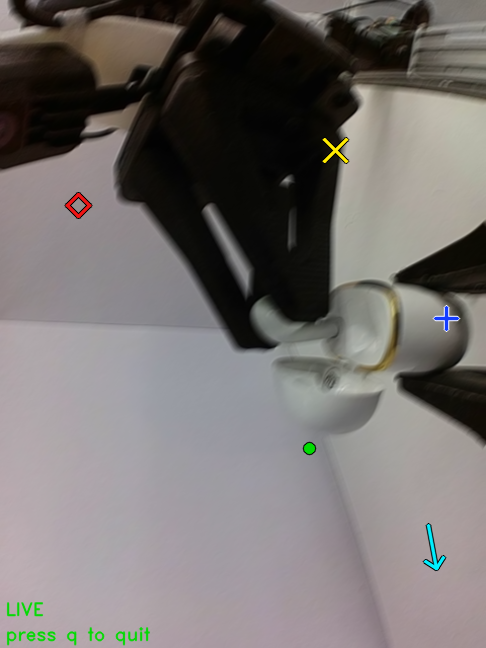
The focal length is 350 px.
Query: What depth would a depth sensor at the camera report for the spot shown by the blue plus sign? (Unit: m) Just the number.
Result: 0.070
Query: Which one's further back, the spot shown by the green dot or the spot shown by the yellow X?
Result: spot shown by the green dot
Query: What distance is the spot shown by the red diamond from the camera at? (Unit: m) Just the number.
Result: 0.749
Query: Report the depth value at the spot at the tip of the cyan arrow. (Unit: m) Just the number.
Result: 0.346
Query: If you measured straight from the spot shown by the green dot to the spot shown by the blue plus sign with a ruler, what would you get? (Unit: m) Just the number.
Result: 0.735
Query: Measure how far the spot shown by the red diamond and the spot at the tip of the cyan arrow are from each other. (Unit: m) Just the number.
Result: 1.012
